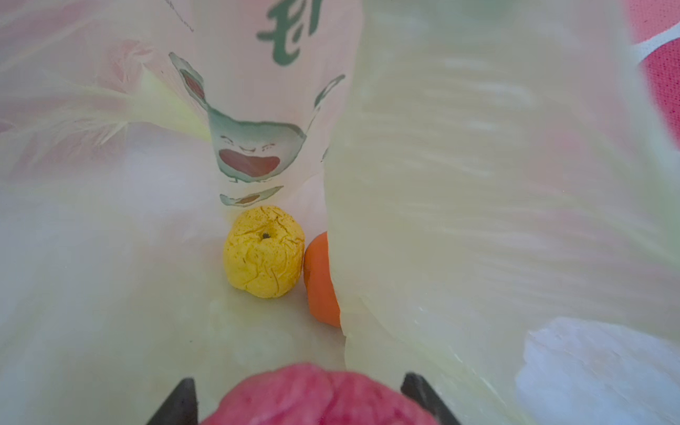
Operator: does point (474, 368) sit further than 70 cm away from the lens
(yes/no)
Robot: no
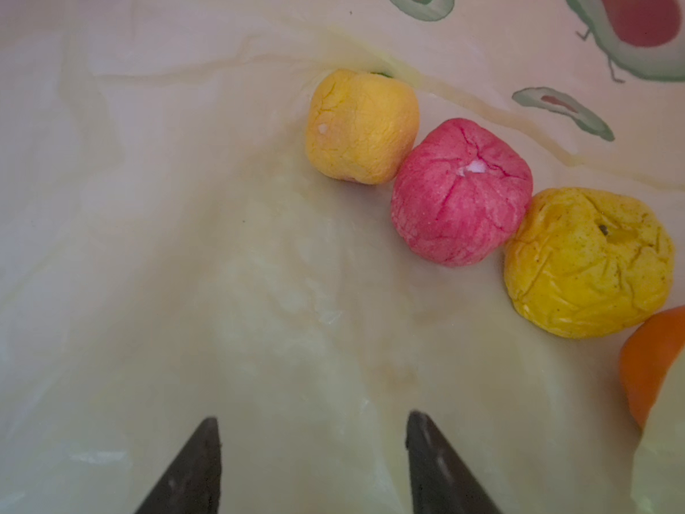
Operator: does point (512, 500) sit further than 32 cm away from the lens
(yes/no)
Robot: no
